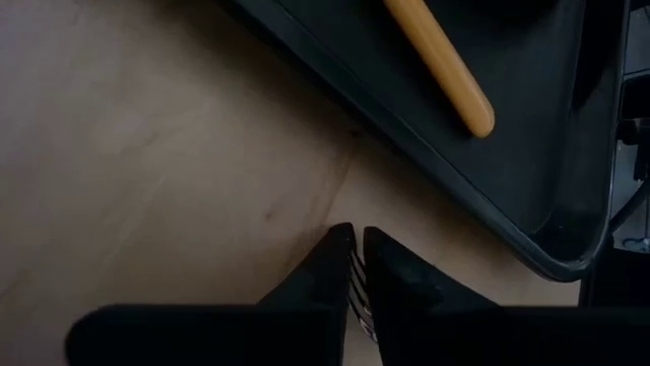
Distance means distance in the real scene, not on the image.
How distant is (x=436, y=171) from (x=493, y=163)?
6.7 cm

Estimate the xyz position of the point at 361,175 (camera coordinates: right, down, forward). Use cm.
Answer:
(1.2, -0.4, 11.3)

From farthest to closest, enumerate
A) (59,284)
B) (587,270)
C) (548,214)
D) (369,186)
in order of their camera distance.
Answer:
(548,214), (587,270), (369,186), (59,284)

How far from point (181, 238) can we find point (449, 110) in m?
0.118

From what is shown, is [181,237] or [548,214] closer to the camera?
[181,237]

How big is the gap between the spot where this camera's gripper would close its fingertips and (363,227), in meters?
0.007

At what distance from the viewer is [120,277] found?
0.074 m

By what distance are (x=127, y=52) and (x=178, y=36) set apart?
0.042ft

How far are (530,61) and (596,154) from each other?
6.7 centimetres

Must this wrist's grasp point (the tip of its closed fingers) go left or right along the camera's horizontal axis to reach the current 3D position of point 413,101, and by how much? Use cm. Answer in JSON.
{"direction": "right", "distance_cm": 2.4}

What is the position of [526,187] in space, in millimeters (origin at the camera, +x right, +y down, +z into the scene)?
(106, 1, 174)

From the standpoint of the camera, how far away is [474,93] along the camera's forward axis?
13.3 cm

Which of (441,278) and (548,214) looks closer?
(441,278)

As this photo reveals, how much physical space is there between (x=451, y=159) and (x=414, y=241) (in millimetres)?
41

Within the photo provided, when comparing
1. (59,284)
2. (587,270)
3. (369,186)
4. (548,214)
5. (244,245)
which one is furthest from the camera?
(548,214)

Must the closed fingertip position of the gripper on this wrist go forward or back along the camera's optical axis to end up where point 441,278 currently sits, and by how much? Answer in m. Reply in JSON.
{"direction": "back", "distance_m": 0.040}

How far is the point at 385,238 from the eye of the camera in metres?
0.092

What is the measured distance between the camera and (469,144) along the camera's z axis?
0.491ft

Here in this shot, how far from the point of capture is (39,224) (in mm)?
67

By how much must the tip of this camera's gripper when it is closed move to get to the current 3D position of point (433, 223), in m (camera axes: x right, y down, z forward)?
(0.033, -0.004, 0.024)

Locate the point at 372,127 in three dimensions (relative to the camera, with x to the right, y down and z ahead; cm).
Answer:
(1.3, -1.7, 9.5)

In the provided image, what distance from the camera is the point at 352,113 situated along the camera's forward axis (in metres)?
0.093

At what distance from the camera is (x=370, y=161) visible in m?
0.116

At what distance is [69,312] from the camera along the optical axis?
0.069 metres

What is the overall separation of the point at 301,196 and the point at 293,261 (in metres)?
0.020

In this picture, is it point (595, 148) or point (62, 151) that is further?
point (595, 148)

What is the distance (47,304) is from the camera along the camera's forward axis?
0.067 metres
